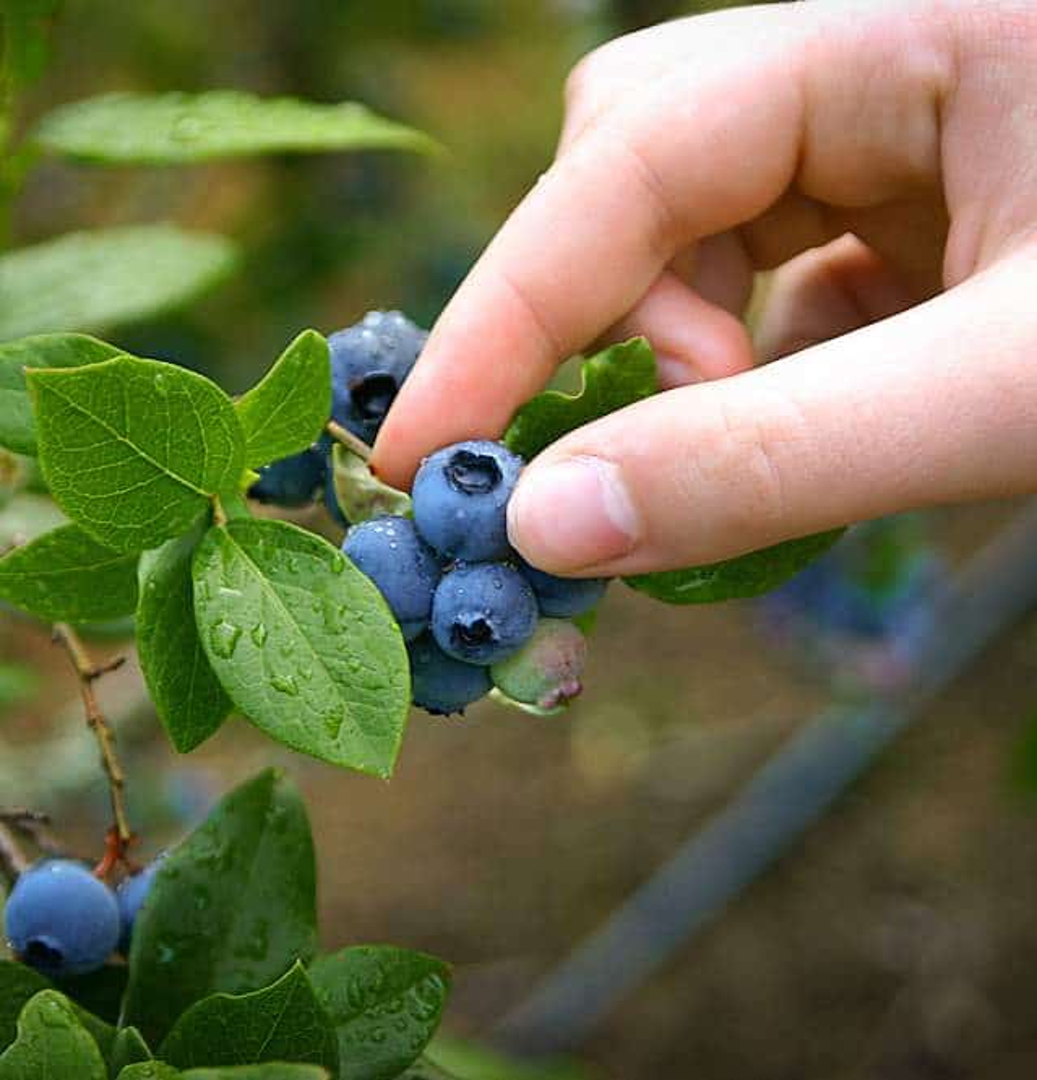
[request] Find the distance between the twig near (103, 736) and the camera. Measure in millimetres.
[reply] 294 mm
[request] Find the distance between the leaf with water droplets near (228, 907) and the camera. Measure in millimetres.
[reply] 281 mm
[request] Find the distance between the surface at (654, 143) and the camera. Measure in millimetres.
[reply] 318 mm
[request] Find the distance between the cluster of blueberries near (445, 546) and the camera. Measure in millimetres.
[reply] 259 mm
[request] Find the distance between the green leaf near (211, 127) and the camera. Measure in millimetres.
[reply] 327 mm
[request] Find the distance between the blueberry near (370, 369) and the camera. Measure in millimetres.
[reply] 290 mm
